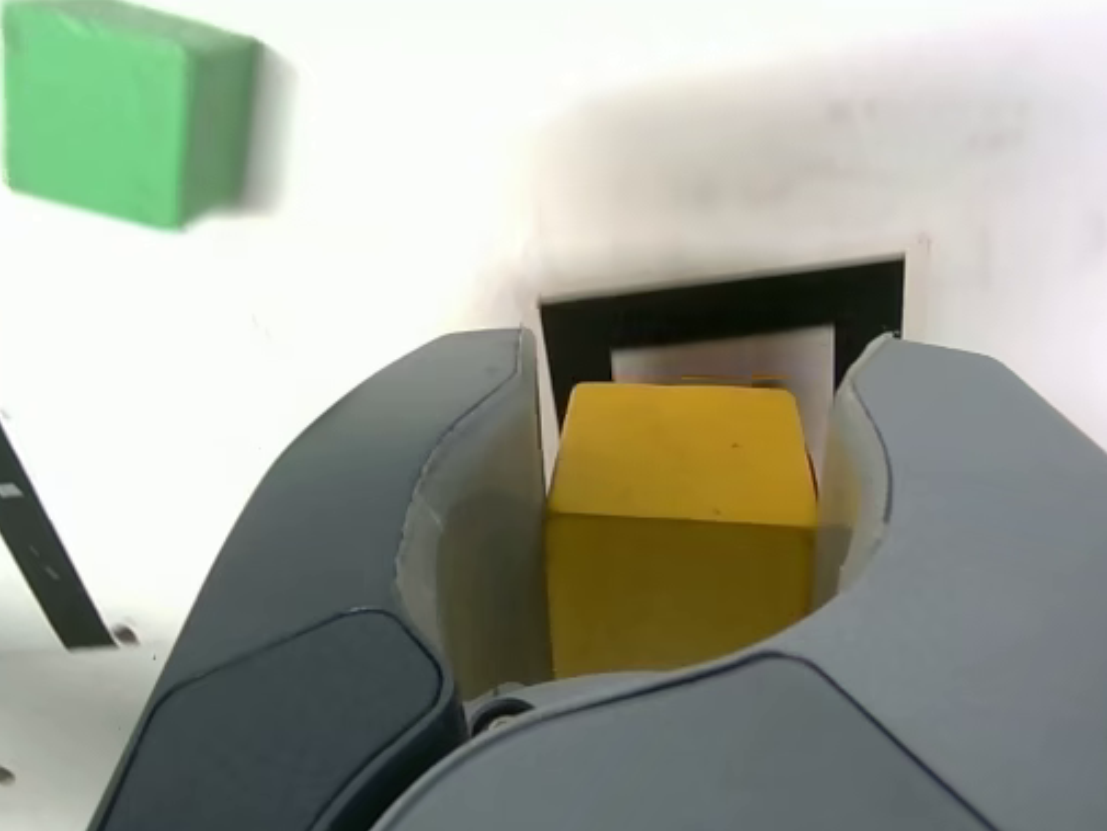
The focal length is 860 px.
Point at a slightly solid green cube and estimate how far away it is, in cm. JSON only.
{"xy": [130, 97], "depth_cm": 17.6}
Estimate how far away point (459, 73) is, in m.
0.208
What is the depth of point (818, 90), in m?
0.206
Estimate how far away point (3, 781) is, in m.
0.344
